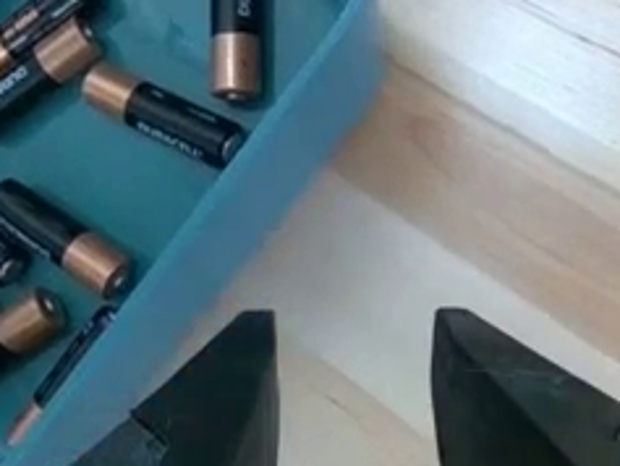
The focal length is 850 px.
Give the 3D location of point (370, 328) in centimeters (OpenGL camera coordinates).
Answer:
(1.6, -2.5, -23.1)

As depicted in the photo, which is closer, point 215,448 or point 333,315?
point 215,448

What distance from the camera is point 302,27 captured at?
0.782 ft

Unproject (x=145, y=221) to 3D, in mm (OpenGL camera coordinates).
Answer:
(-48, 4, -247)

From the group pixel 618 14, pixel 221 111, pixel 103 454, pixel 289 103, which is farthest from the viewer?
pixel 221 111

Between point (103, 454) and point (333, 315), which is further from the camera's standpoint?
point (333, 315)

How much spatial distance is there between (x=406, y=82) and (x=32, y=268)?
124 mm

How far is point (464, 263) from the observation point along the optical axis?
0.740 feet

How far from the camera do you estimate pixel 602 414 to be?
77 millimetres

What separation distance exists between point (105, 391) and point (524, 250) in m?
0.110

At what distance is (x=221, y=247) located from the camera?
192 mm

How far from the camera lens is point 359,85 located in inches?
8.05

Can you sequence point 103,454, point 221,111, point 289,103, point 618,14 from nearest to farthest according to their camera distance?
1. point 103,454
2. point 289,103
3. point 618,14
4. point 221,111

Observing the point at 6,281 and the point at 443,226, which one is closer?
the point at 443,226

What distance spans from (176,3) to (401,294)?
108 millimetres

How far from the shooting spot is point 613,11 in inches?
8.67

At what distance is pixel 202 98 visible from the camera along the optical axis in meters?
0.245

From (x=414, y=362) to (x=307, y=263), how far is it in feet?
0.129

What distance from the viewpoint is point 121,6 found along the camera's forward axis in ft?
0.837

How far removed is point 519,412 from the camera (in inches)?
3.04

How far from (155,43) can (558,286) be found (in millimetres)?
133

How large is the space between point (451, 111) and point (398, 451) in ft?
0.298

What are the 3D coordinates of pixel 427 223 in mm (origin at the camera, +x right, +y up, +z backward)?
(31, 3, -229)
